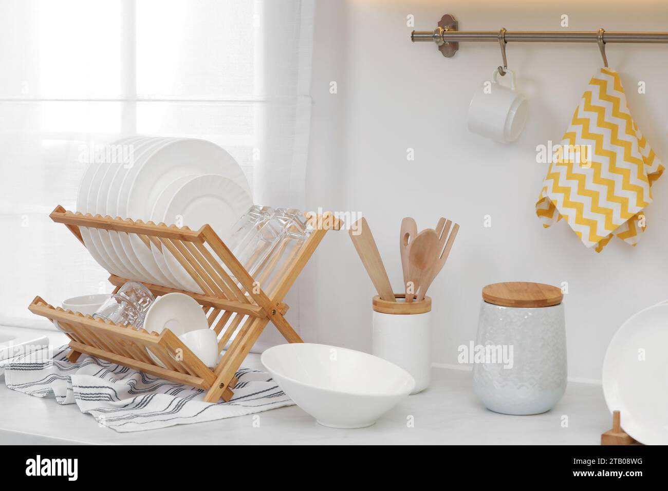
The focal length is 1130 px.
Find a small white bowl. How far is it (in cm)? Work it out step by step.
Location: (338, 382)
Opposite edges: (262, 362), (403, 397)
Size in pixels = √((403 − 262)² + (397 − 362)²) = 145 px
True size ≈ 22.3 cm
Distance = focal length × true size / size in pixels = 1130 × 22.3 / 145 = 173.8 cm
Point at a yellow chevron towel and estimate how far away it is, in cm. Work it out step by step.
Location: (601, 170)
Opposite edges: (596, 250), (610, 69)
Size in pixels = √((610 − 596)² + (250 − 69)²) = 182 px
True size ≈ 28.4 cm
Distance = focal length × true size / size in pixels = 1130 × 28.4 / 182 = 176.3 cm
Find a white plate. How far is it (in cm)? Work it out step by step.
Location: (166, 173)
Opposite edges: (122, 239), (218, 146)
Size in pixels = √((218 − 122)² + (239 − 146)²) = 134 px
True size ≈ 21.9 cm
Distance = focal length × true size / size in pixels = 1130 × 21.9 / 134 = 184.7 cm
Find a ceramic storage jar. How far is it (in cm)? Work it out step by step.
Location: (520, 348)
Opposite edges: (517, 414), (523, 282)
Size in pixels = √((523 − 517)² + (414 − 282)²) = 132 px
True size ≈ 19.9 cm
Distance = focal length × true size / size in pixels = 1130 × 19.9 / 132 = 170.4 cm
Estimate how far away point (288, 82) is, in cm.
199.0
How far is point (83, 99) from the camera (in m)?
2.163
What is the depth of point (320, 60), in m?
2.004
